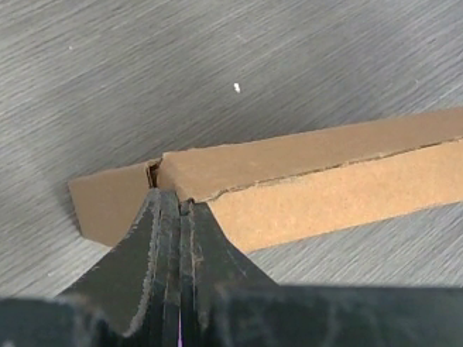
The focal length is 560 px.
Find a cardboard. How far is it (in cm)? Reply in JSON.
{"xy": [299, 185], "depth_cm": 17.2}
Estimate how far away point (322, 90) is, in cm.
34.1
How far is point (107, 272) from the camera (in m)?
0.090
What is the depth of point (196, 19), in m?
0.315
